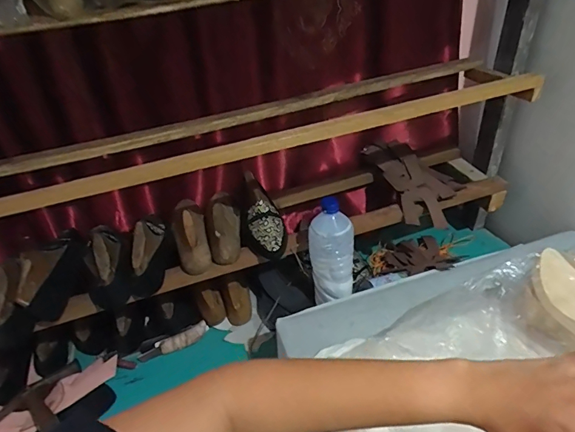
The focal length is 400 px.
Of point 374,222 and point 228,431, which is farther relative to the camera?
point 374,222

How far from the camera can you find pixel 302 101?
818 mm

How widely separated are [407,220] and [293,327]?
13.57 inches

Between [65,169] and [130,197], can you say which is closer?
[65,169]

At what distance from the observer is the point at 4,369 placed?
79.9 cm

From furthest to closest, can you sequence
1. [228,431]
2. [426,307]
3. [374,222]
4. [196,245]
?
[374,222], [196,245], [426,307], [228,431]

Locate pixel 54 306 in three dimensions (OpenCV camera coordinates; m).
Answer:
(-0.396, 0.153, 0.680)

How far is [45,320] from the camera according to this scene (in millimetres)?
681

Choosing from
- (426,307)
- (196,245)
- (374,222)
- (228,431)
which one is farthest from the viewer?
(374,222)

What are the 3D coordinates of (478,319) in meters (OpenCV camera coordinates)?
(0.295, 0.160, 0.620)

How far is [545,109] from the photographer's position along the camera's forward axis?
0.88m

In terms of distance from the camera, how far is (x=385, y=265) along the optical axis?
101.7 cm

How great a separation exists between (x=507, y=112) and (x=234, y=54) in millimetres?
622

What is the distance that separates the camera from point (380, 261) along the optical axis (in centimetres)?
103.5

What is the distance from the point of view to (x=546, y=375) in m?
0.28

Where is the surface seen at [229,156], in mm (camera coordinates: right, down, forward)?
(-91, -93, 629)

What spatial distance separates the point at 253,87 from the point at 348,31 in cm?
24.6

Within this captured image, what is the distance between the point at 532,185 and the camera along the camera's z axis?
98.2cm

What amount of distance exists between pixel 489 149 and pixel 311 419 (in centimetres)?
86.5

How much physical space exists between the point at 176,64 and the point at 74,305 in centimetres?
47.4

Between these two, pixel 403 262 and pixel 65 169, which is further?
pixel 403 262

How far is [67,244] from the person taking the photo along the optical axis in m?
0.76

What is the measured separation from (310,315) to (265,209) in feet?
0.75
